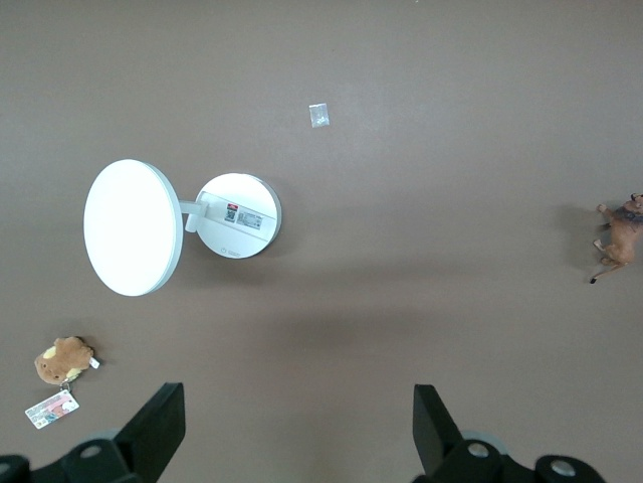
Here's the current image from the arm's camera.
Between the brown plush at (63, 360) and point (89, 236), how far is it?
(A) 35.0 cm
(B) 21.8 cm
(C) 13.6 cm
A
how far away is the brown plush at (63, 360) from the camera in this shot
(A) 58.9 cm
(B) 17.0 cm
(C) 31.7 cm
A
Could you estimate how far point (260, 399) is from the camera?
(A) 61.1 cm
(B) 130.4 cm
A
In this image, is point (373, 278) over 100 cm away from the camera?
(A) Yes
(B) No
B
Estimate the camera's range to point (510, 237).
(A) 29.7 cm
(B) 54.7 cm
B
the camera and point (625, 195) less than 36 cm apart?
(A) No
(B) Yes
A
